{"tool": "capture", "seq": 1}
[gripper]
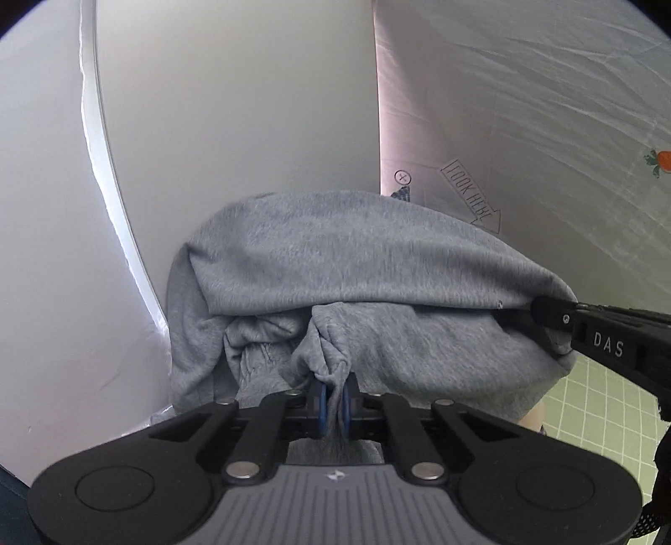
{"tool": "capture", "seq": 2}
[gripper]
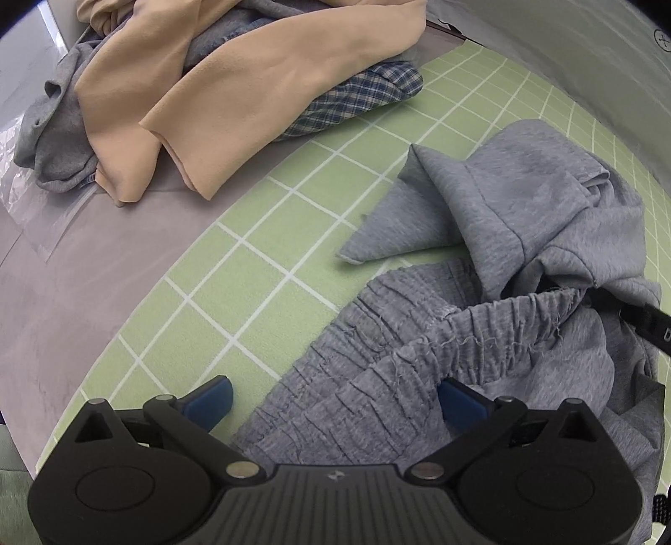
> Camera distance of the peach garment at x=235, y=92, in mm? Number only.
144
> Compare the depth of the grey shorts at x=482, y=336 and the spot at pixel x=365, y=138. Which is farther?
spot at pixel x=365, y=138
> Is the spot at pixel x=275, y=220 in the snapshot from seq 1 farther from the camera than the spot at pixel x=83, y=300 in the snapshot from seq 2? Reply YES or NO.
YES
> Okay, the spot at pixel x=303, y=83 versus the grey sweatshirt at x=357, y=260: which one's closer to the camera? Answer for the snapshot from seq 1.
grey sweatshirt at x=357, y=260
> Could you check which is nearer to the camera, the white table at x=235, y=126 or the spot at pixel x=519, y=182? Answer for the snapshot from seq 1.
white table at x=235, y=126
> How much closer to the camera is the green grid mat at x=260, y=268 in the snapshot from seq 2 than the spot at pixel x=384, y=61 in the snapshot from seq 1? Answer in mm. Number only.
191
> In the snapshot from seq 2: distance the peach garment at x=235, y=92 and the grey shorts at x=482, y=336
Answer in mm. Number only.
186
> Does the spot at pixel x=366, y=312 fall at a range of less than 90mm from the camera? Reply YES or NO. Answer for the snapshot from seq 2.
NO
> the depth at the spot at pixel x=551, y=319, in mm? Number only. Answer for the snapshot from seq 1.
162
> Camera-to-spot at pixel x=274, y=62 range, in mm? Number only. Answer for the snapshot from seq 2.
141
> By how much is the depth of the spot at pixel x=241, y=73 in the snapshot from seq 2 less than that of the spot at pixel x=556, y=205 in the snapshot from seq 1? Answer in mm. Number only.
199
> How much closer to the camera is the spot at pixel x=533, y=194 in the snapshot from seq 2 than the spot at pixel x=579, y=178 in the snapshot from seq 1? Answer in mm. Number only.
135
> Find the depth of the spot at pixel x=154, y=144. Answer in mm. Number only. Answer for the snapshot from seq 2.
166
